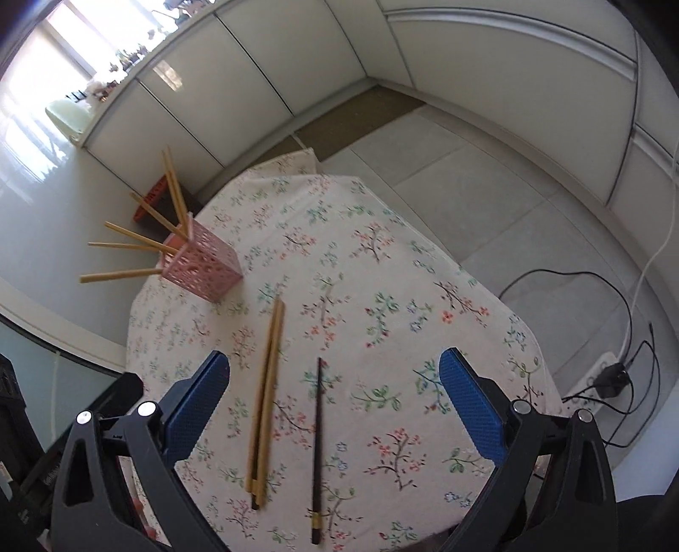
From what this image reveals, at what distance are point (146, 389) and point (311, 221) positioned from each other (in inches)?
17.00

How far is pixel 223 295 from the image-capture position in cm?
36.4

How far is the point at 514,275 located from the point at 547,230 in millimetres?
148

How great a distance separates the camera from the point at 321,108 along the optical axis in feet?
3.40

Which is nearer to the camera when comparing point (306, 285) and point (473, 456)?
point (473, 456)

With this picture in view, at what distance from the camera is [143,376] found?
0.39 metres

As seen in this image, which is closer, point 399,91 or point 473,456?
point 473,456

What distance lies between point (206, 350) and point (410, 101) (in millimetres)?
1078

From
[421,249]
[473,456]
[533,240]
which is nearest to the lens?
[473,456]

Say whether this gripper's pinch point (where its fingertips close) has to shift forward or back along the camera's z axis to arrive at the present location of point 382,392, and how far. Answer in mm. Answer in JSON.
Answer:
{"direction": "forward", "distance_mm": 79}

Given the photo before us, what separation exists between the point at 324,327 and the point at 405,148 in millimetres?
684

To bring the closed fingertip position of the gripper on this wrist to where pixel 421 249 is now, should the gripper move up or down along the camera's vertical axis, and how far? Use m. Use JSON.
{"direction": "up", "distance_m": 0.070}

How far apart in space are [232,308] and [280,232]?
0.13 metres

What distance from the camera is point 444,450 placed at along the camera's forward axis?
0.16 metres

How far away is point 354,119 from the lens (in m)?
0.92

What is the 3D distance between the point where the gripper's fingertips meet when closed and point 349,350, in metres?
0.12

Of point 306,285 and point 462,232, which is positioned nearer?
point 306,285

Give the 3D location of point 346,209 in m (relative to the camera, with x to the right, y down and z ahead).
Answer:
(0.014, -0.090, 0.324)

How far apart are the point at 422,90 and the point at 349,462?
100.4cm

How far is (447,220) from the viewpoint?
1.812ft

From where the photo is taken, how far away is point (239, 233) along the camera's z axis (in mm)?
418

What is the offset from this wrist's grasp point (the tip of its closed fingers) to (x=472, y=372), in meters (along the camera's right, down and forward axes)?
(0.052, -0.001, -0.042)

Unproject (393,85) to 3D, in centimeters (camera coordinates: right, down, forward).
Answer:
(25.3, -83.9, 87.3)

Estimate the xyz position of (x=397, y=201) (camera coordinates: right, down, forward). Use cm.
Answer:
(16.0, -20.3, 64.1)

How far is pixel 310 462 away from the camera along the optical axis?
203 millimetres

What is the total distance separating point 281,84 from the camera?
0.87 metres

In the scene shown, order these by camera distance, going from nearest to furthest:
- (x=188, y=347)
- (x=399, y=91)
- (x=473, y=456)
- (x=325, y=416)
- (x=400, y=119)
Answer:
1. (x=473, y=456)
2. (x=325, y=416)
3. (x=188, y=347)
4. (x=400, y=119)
5. (x=399, y=91)
